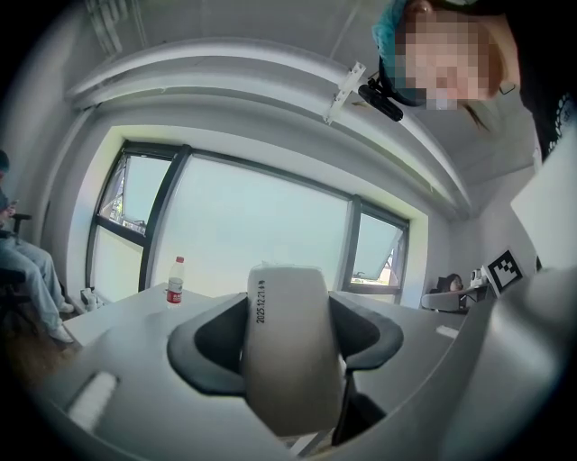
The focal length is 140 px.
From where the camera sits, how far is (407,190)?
109.4cm

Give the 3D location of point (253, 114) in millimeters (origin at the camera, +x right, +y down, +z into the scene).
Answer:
(-244, -832, 810)

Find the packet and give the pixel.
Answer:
(291, 347)

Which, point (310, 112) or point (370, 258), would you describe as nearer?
point (310, 112)

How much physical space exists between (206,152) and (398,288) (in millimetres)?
2434

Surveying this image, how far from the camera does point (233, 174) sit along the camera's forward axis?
3.599ft

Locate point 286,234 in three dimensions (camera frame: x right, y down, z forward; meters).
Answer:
(-0.008, 0.053, 1.142)

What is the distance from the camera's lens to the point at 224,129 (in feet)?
2.461

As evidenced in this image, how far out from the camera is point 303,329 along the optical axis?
83mm

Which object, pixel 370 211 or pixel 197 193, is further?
pixel 370 211

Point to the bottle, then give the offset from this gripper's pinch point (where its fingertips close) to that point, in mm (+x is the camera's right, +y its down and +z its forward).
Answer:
[176, 281], offset (-435, 152, 310)

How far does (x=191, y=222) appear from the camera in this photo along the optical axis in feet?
3.198

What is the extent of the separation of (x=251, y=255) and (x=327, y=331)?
3.385 feet

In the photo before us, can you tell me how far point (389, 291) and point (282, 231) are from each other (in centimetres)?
137.9

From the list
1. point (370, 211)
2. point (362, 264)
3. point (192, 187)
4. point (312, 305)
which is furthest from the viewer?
point (362, 264)

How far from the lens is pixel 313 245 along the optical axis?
3.885ft

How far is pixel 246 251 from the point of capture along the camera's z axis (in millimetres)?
1052

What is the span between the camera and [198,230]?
0.983m

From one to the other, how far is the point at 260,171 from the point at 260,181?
8.7 cm
